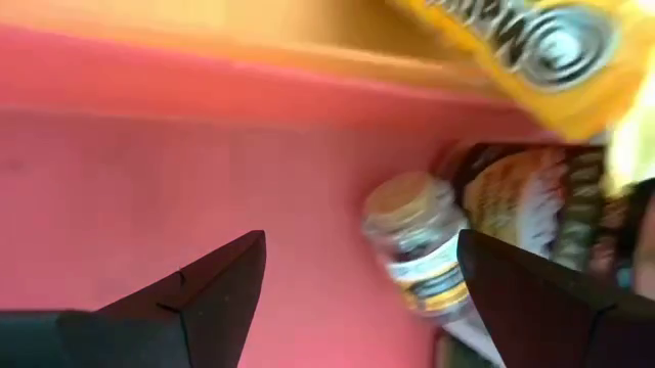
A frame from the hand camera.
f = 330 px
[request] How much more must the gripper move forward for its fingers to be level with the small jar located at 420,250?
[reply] 1.3 centimeters
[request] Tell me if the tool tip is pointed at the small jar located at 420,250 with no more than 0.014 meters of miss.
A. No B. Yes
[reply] A
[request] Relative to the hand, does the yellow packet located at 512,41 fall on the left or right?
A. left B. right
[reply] B
